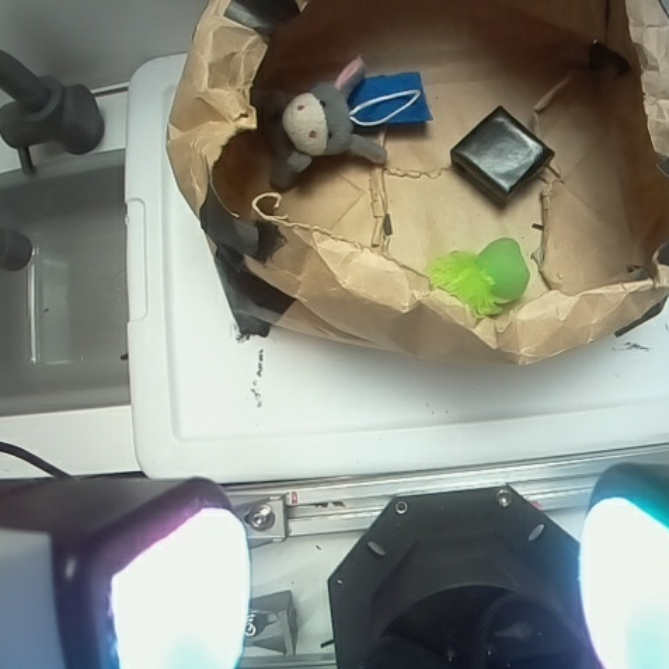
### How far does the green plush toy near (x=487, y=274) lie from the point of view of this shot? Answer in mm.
approximately 265 mm

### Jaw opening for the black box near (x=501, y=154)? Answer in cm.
approximately 4 cm

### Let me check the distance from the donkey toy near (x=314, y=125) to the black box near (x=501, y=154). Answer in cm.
approximately 11 cm

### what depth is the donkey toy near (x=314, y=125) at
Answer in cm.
approximately 26 cm

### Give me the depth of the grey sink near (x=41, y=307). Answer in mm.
approximately 302 mm

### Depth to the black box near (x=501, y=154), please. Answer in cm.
approximately 28 cm

